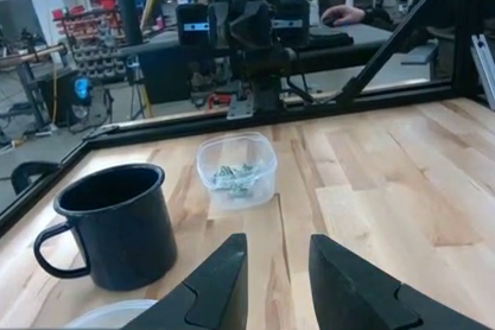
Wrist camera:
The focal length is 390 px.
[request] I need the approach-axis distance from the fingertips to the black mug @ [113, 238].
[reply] Approx. 15.0 centimetres
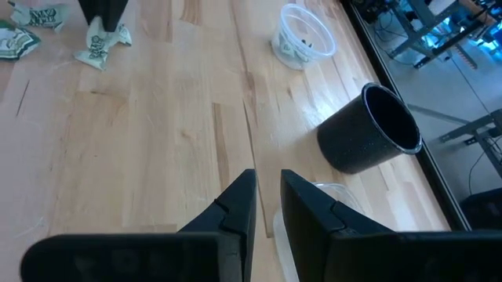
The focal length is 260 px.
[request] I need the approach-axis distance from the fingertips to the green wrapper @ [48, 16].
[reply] Approx. 16.7 centimetres
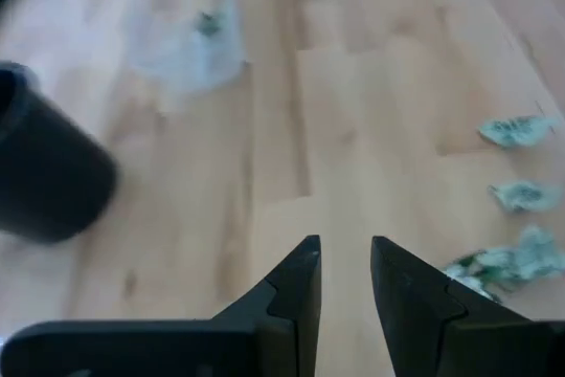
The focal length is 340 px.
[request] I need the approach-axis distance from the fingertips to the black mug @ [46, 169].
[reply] Approx. 10.7 centimetres
